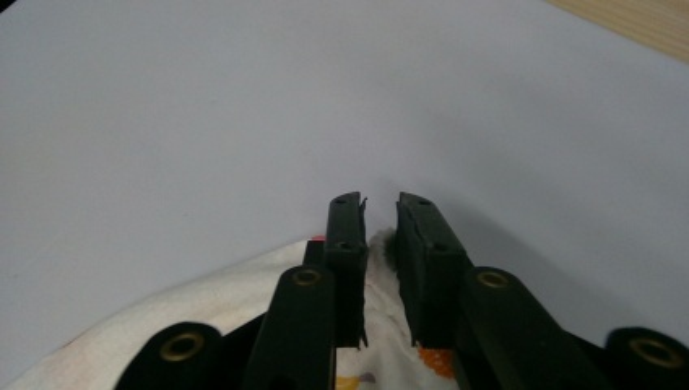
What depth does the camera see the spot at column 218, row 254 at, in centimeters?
14.3 cm

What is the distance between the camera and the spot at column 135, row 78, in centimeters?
19.8 cm

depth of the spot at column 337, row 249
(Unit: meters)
0.075 m

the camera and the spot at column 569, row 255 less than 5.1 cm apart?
no

